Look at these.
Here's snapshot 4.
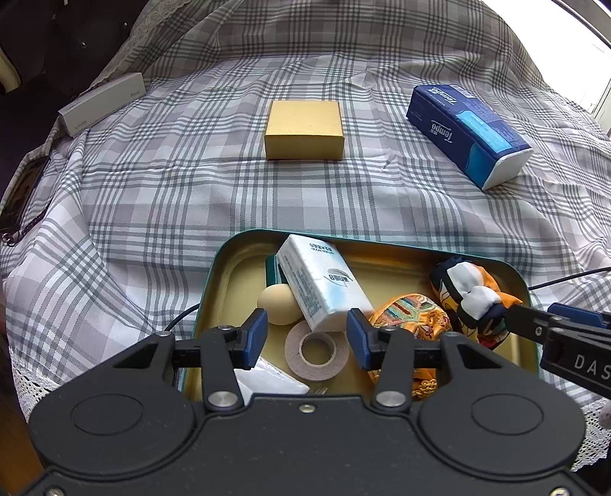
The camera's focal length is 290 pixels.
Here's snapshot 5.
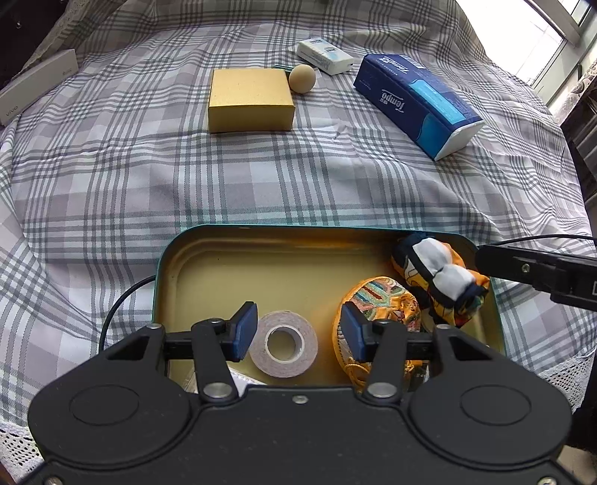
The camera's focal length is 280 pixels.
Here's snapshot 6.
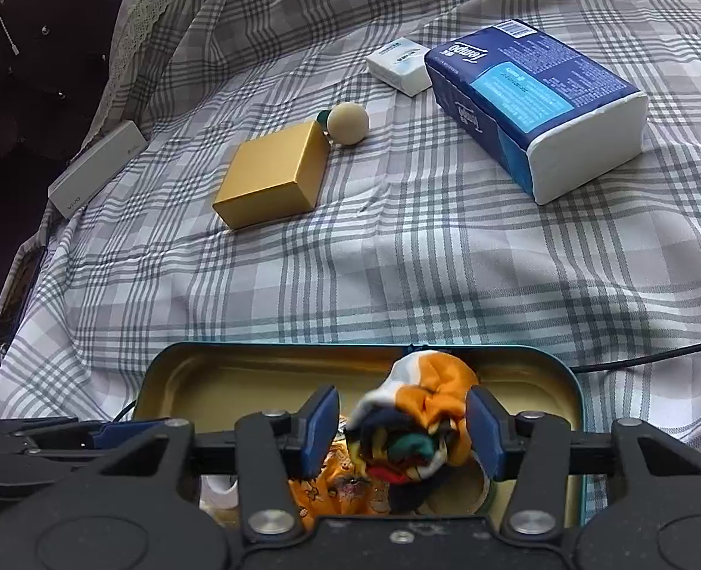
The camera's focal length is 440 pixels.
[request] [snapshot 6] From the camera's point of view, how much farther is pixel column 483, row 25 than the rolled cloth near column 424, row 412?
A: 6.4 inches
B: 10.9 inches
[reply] B: 10.9 inches
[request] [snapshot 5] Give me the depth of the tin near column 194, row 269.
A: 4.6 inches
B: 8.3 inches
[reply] B: 8.3 inches
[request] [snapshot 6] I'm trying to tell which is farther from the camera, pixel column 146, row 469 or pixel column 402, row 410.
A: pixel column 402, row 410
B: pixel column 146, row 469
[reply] A: pixel column 402, row 410
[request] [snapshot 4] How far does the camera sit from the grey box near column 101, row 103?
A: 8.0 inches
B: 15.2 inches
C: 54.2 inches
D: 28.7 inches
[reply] B: 15.2 inches
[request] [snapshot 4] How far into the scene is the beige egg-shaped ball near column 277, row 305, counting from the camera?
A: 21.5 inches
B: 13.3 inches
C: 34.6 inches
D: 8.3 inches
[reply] D: 8.3 inches
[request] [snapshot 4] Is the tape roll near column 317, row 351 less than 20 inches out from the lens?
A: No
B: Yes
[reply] B: Yes
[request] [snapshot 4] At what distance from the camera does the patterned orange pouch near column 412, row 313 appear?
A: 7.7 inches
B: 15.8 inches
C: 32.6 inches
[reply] A: 7.7 inches
